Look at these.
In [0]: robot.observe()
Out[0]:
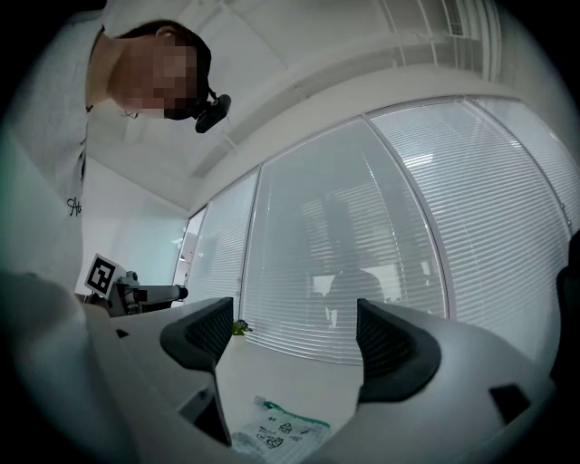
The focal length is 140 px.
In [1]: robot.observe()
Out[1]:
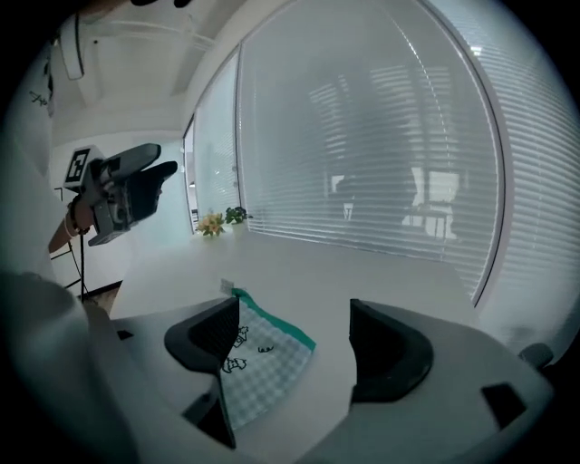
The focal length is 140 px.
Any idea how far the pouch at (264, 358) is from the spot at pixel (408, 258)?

around 0.42 m

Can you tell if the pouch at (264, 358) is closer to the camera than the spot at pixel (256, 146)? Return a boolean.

true

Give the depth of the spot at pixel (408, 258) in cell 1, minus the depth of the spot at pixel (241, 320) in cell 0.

-0.32 m

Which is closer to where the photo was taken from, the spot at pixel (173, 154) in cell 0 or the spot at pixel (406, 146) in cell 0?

the spot at pixel (406, 146) in cell 0

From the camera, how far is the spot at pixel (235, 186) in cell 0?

around 1.57 m

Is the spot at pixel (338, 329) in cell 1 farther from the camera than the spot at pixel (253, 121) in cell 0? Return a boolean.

false

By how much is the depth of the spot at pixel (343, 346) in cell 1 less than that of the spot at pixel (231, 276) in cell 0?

0.84 m

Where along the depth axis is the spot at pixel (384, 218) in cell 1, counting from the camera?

around 0.35 m

